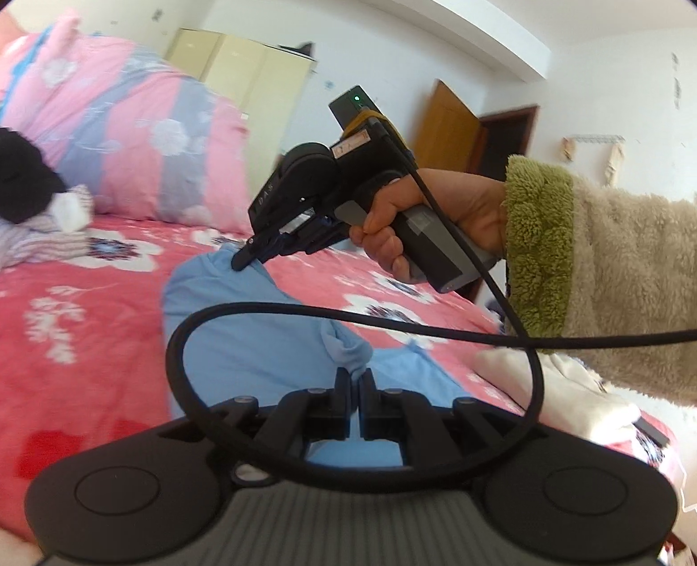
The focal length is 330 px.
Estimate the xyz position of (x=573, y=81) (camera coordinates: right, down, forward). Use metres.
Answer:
(1.639, -1.509, 1.704)

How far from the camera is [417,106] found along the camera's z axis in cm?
264.5

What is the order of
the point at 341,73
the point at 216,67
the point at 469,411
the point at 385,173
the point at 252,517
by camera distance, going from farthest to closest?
the point at 341,73, the point at 216,67, the point at 385,173, the point at 469,411, the point at 252,517

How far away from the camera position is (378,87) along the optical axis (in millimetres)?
2535

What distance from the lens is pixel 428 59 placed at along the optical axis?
2.534 m

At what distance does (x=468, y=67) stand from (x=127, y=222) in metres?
3.227

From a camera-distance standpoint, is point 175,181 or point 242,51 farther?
point 242,51

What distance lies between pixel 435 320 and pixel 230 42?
2299mm

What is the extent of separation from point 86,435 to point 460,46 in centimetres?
359.3

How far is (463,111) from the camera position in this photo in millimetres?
2528

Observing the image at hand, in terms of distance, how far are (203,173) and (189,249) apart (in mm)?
286

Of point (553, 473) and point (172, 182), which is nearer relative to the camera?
point (553, 473)

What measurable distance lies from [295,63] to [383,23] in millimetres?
1089

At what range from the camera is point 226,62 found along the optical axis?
6.041 ft

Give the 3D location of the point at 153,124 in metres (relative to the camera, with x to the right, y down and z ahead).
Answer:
(-0.513, -0.426, 0.706)

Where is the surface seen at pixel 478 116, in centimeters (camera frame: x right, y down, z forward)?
(126.2, -164.6, 282.6)

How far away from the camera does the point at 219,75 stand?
1858mm

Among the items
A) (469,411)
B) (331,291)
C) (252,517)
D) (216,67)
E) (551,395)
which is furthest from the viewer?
(216,67)

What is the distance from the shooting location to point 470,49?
247.5 cm

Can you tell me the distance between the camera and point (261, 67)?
6.351 ft

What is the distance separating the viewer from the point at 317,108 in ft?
8.113

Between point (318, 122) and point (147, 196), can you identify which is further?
point (318, 122)

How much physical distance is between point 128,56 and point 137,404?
3.364 ft
